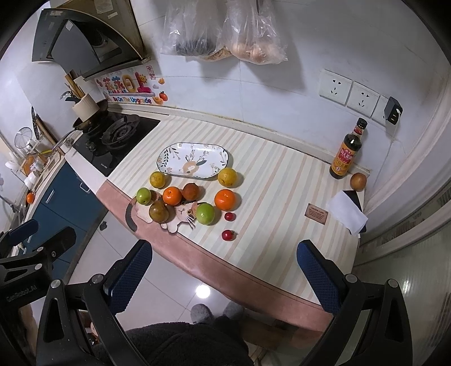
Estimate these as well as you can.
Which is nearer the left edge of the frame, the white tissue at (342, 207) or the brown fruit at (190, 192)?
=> the brown fruit
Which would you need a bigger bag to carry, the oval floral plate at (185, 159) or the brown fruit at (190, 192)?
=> the oval floral plate
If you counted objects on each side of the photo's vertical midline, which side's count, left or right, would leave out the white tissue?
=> left
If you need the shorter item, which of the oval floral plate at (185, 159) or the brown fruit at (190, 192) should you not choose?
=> the oval floral plate
